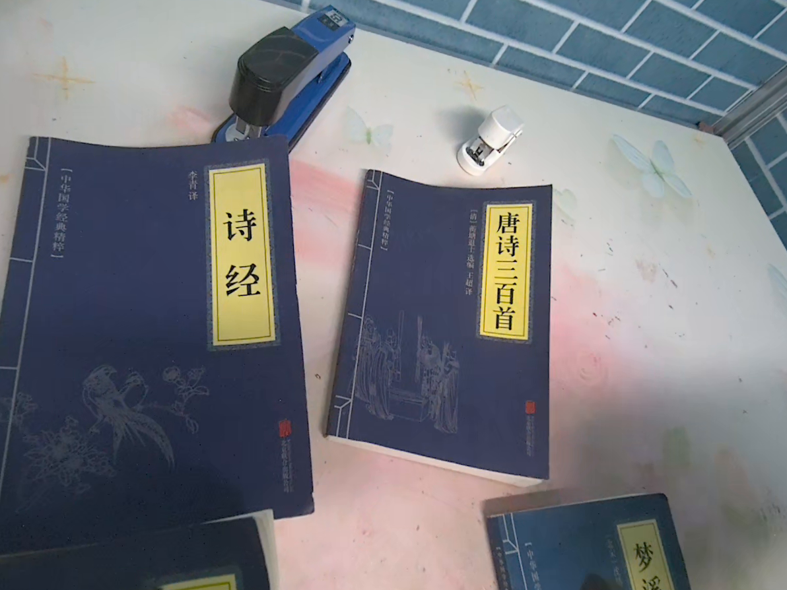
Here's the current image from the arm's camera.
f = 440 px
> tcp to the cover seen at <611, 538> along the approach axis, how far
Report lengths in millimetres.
122 mm
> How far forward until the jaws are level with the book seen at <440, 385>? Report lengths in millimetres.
159 mm
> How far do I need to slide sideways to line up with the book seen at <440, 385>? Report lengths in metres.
right by 0.038 m
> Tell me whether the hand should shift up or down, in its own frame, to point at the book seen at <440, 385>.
down
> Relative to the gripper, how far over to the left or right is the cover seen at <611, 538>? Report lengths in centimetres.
right by 14.0 cm
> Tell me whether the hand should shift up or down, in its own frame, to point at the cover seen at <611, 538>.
down
